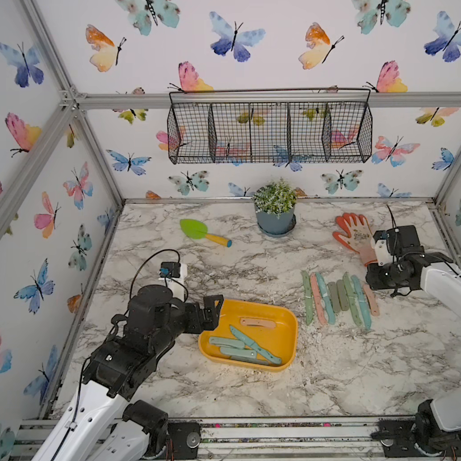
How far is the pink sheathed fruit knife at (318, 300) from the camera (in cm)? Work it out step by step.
Actual span ~ 16.0 cm
Edges: (311, 274), (324, 325)
Span in pixels = sqrt((324 - 311)**2 + (325 - 274)**2) = 53 px
Focal length ~ 340 px
Depth = focal length * actual span / span in pixels = 340 * 16.0 / 53 = 102.6 cm
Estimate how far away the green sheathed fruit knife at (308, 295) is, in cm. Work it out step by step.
Actual span ~ 15.3 cm
Edges: (305, 270), (311, 320)
Span in pixels = sqrt((311 - 305)**2 + (320 - 270)**2) = 50 px
Depth = focal length * actual span / span in pixels = 340 * 15.3 / 50 = 104.0 cm
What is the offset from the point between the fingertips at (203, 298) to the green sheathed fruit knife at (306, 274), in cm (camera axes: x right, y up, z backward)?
26.6, 2.0, -28.1
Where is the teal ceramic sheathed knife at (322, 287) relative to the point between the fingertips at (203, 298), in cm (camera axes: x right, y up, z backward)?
31.1, -1.7, -24.6
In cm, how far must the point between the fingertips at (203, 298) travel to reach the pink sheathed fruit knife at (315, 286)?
37.9
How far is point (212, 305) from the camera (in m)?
0.66
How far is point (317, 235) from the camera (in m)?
1.13
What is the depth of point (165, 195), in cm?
126.6
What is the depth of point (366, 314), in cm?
95.3
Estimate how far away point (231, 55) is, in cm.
88.7
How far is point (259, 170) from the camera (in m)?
1.20
